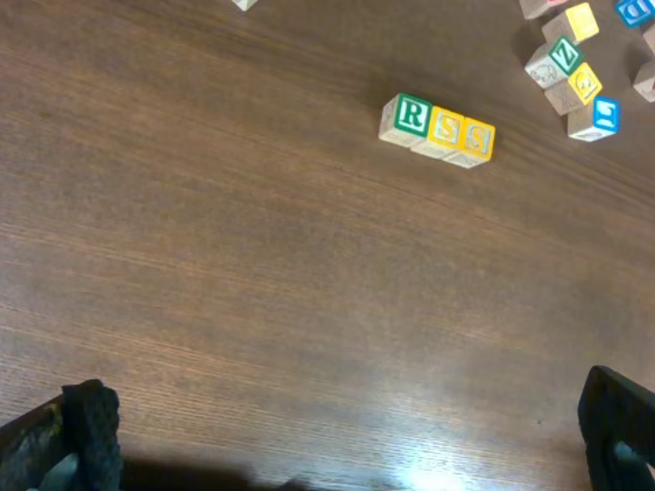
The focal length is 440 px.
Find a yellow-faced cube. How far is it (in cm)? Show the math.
Position in the image: (438, 145)
Edges: (431, 157), (448, 111)
Size in the image = √((448 - 431)² + (157 - 111)²) = 49 px
True size ≈ 4.0 cm
Distance = focal length × true size / size in the image = 440 × 4.0 / 49 = 35.9 cm
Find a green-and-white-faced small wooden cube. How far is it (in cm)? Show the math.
Position in the image: (405, 123)
Edges: (399, 145), (412, 96)
Size in the image = √((412 - 399)² + (145 - 96)²) = 51 px
True size ≈ 4.0 cm
Distance = focal length × true size / size in the image = 440 × 4.0 / 51 = 34.5 cm
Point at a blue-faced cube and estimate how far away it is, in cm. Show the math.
Position in the image: (594, 122)
Edges: (593, 100), (593, 139)
Size in the image = 139 - 100 = 39 px
True size ≈ 3.7 cm
Distance = focal length × true size / size in the image = 440 × 3.7 / 39 = 41.7 cm
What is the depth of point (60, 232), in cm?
29.8
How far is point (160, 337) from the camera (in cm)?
31.3
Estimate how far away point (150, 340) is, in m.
0.311
